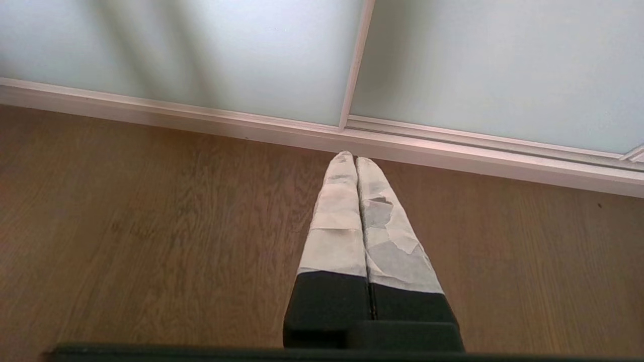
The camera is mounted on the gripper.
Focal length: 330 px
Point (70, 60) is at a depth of 682 mm.
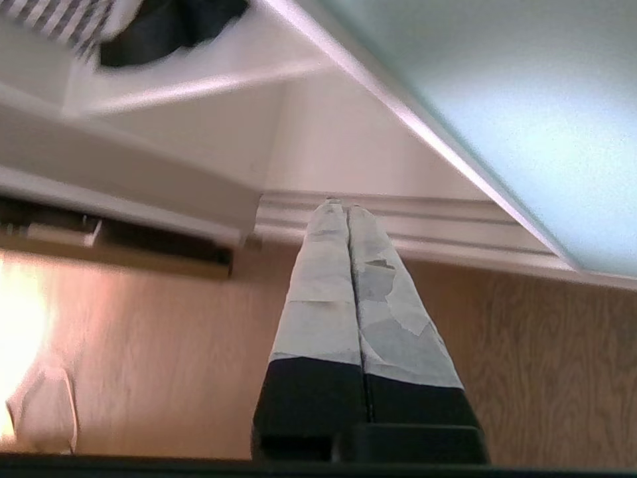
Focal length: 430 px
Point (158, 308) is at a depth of 1319 mm.
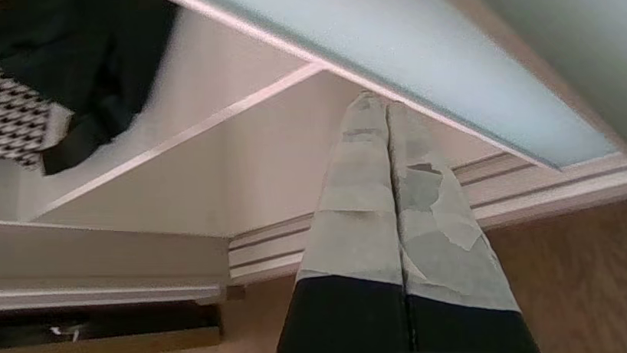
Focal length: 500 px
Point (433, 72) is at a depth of 363 mm.
